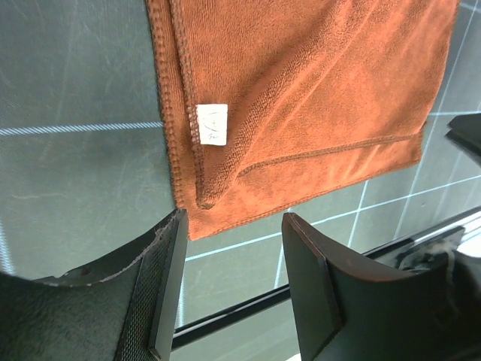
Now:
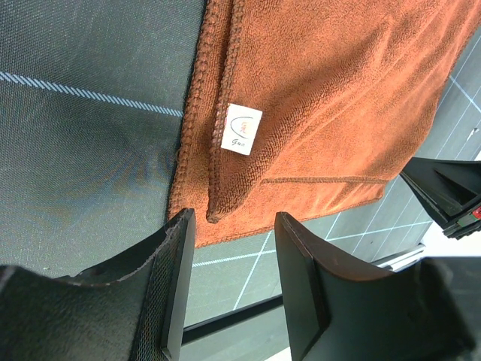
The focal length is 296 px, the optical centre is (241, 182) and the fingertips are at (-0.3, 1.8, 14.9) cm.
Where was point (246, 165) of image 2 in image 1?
[224, 154]
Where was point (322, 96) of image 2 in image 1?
[284, 75]
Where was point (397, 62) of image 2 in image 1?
[369, 16]
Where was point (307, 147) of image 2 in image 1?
[297, 123]
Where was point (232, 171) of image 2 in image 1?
[213, 162]
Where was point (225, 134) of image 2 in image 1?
[201, 132]
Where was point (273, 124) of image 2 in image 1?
[243, 112]
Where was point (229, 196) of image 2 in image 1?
[212, 183]
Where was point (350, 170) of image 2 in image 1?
[360, 134]
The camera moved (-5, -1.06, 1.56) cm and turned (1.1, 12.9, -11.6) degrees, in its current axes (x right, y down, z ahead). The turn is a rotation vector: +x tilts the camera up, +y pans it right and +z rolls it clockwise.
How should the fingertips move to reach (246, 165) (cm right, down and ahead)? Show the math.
In image 1: (224, 154)
Lens distortion: small
With the camera's turn undone = (224, 154) rotated by (-1.1, -12.9, 11.6) degrees = (161, 149)
Parallax in x = 161 - 246 = -85 px
Pixels from centre = 161 - 241 = -80 px
Depth = (focal length * move right - pixels from centre * move ahead) / parallax = (296 * (-5) - (-80) * 1.56) / (-85) = (-1480 - (-124.8)) / (-85) = -1355.2 / (-85) = 15.9 cm
Right of the camera = (x - centre x) * depth / focal length = (246 - 241) * 15.9 / 296 = 0.3 cm
Down from the camera = (y - centre y) * depth / focal length = (165 - 182) * 15.9 / 296 = -0.9 cm
From the fingertips = (right, down, depth) - fingertips = (0.3, -0.9, 15.9) - (-0.3, 1.8, 14.9) = (0.6, -2.7, 1.0) cm
Between the fingers? no
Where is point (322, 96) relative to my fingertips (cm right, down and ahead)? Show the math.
In image 1: (284, 75)
Lens distortion: small
With the camera's turn undone = (284, 75) rotated by (-1.1, -12.9, 11.6) degrees = (237, 87)
Parallax in x = 237 - 322 = -85 px
Pixels from centre = 237 - 241 = -4 px
Depth = (focal length * move right - pixels from centre * move ahead) / parallax = (296 * (-5) - (-4) * 1.56) / (-85) = (-1480 - (-6.24)) / (-85) = -1473.76 / (-85) = 17.3 cm
Right of the camera = (x - centre x) * depth / focal length = (322 - 241) * 17.3 / 296 = 4.7 cm
Down from the camera = (y - centre y) * depth / focal length = (96 - 182) * 17.3 / 296 = -5.0 cm
From the fingertips = (right, down, depth) - fingertips = (4.7, -5.0, 17.3) - (-0.3, 1.8, 14.9) = (5.0, -6.8, 2.4) cm
Between the fingers? no
